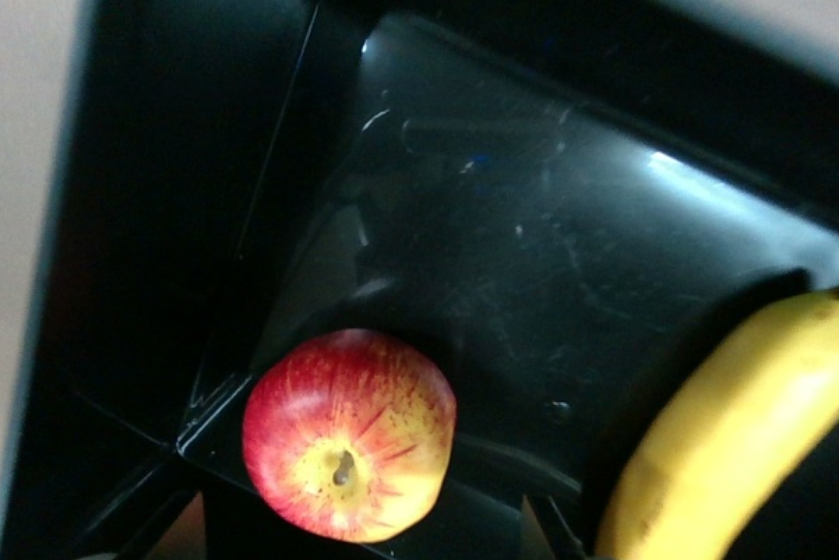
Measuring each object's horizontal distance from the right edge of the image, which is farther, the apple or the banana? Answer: the apple
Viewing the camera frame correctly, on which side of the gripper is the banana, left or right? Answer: right
